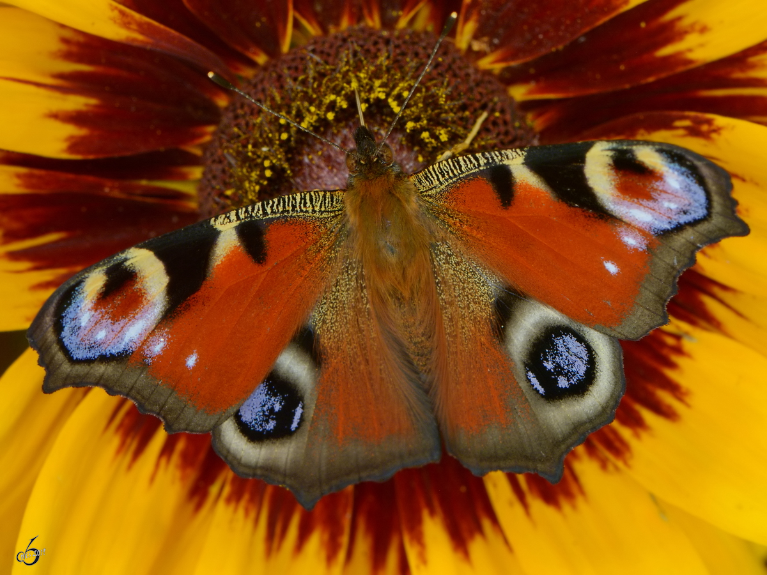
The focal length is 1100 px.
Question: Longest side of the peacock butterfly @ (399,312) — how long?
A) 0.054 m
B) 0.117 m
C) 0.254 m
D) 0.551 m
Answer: A

